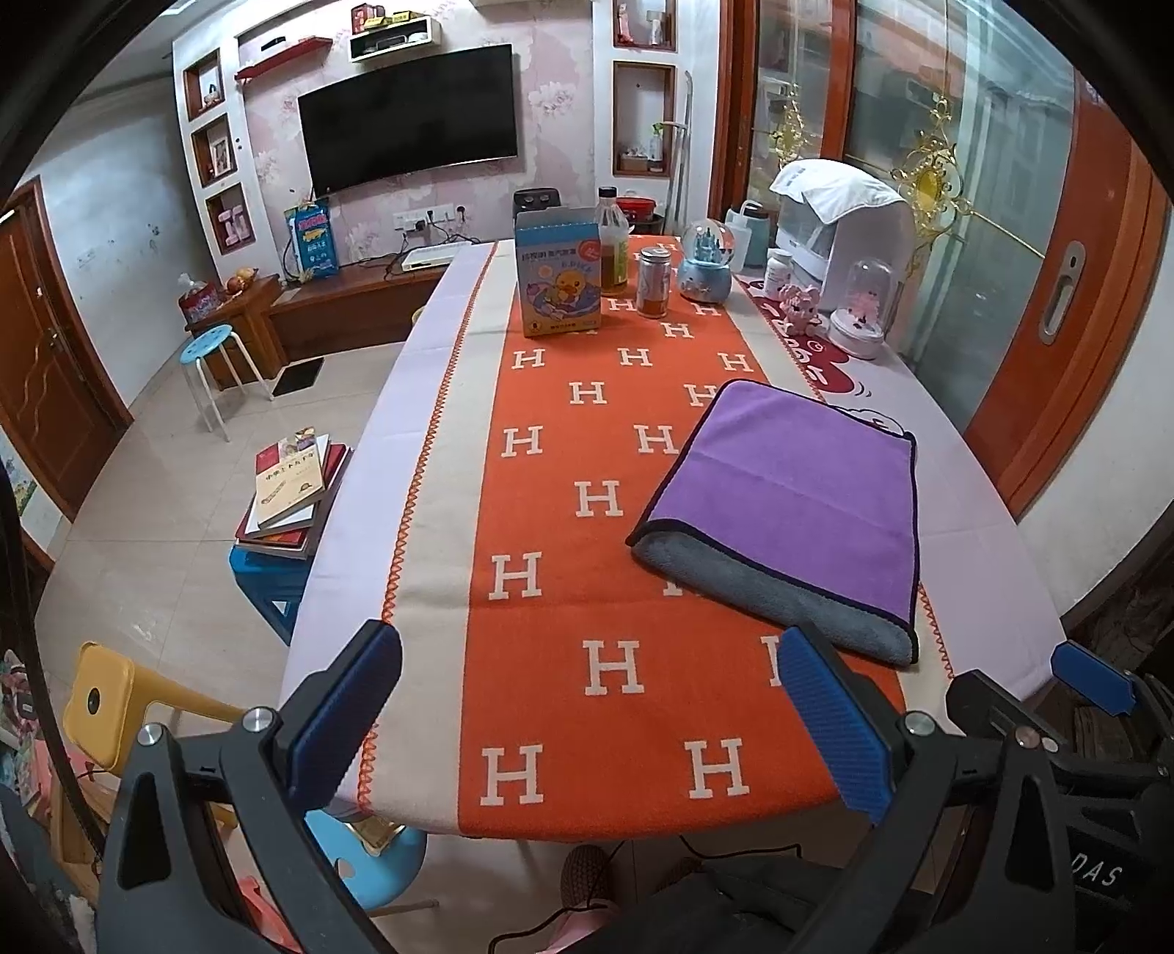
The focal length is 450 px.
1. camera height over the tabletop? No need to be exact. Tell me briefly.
The camera is 34 cm above the tabletop.
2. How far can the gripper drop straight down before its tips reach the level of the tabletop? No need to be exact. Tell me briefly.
The tool tip's height over the tabletop is 22 cm.
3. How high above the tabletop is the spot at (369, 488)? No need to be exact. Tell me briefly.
Measured up from the tabletop, the spot at (369, 488) is at 0 cm.
